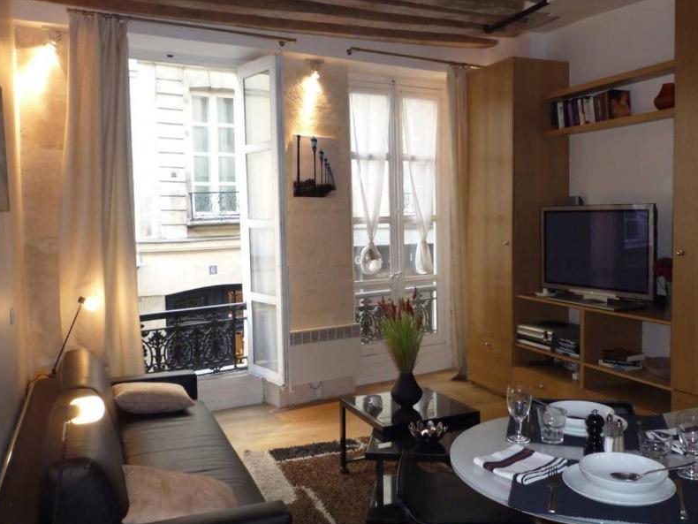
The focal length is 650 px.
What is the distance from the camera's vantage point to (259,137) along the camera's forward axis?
4.82 metres

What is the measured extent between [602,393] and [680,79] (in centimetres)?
198

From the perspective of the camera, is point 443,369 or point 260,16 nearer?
point 260,16

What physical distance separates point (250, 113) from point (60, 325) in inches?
79.6

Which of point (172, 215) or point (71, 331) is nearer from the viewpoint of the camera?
point (71, 331)

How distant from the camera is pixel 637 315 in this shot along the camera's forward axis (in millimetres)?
3815

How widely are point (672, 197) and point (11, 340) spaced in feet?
11.6

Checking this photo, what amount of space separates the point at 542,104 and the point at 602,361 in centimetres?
192

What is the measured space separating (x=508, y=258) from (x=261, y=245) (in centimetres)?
183

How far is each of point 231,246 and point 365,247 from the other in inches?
155

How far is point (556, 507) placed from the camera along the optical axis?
4.88ft

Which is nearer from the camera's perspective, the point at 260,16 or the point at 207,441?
the point at 207,441

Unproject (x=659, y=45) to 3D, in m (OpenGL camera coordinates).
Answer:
(1.99, 1.39, -4.11)

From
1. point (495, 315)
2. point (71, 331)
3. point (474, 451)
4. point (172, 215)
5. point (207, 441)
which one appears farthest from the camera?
point (172, 215)

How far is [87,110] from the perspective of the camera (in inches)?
158

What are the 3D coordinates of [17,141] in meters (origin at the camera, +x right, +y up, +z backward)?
(-1.88, 0.68, -3.79)

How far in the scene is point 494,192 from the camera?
4908 mm

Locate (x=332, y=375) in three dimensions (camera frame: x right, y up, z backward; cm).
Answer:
(-12, -86, -497)

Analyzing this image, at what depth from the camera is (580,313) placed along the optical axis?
431 cm

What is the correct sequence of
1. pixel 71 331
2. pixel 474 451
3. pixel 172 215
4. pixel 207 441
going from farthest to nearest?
pixel 172 215 > pixel 71 331 > pixel 207 441 > pixel 474 451

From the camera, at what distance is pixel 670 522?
4.59 ft

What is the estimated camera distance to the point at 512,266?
4750 mm

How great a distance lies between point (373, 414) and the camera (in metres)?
3.29
